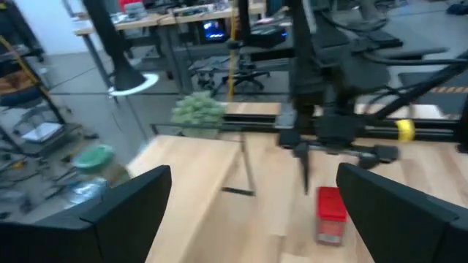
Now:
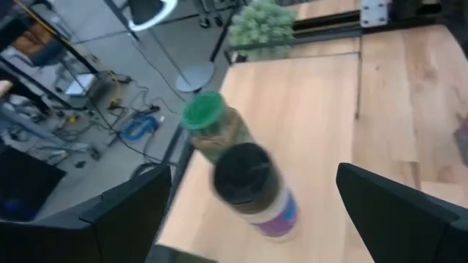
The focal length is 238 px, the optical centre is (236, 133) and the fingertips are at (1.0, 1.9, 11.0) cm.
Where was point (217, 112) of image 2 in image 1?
[100, 158]
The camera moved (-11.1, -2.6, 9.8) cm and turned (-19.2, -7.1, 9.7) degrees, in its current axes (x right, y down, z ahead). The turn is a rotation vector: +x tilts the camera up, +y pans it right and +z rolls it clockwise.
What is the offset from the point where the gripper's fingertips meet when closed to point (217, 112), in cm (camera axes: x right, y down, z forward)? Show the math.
Match in image 1: (100, 158)
Lens distortion: small
Without the rotation = (100, 158) rotated by (19.2, 7.1, -9.7) degrees = (135, 98)
Shift in x = 135 - 217 = -82 px
Pixels from centre = 135 - 236 = -101 px
Depth = (focal length * move right - pixels from centre * move ahead) / shift = (238 * (-11.1) - (-101) * 9.8) / (-82) = (-2641.8 - (-989.8)) / (-82) = -1652 / (-82) = 20.1 cm
Right of the camera = (x - centre x) * depth / focal length = (217 - 236) * 20.1 / 238 = -1.6 cm
Down from the camera = (y - centre y) * depth / focal length = (112 - 133) * 20.1 / 238 = -1.8 cm
From the fingertips = (right, down, depth) - fingertips = (-1.6, -1.8, 20.1) - (1.0, 1.9, 11.0) = (-2.6, -3.7, 9.1) cm
Would closing now pinch that exact spot? no
